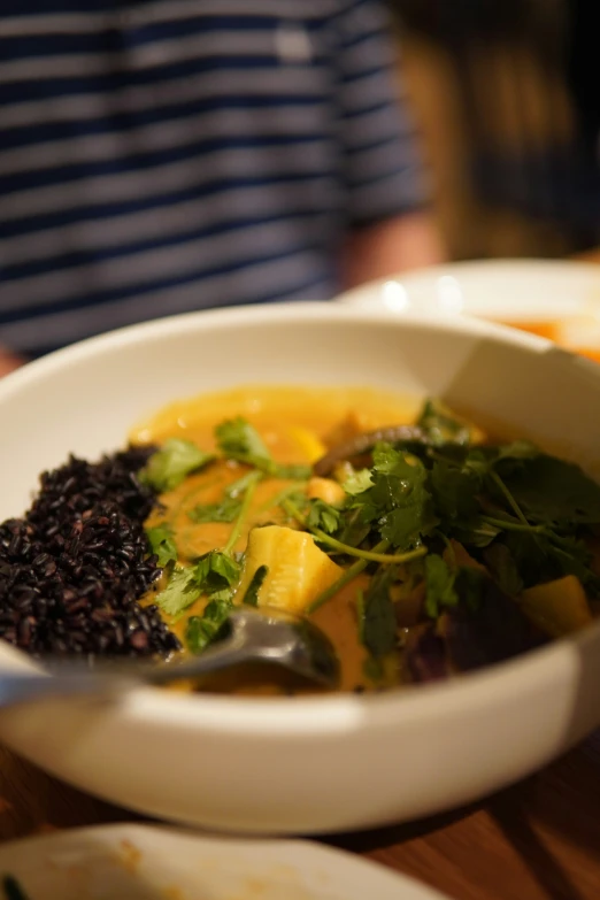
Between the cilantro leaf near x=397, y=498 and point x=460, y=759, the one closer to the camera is point x=460, y=759.
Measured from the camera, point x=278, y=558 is 40 centimetres away.
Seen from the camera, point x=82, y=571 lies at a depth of 40 centimetres.
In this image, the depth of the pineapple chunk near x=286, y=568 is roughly 40 centimetres.
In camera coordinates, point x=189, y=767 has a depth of 32 centimetres.
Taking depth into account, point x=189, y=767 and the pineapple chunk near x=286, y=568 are 9 centimetres apart.
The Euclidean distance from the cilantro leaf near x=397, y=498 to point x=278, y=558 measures 4 centimetres.
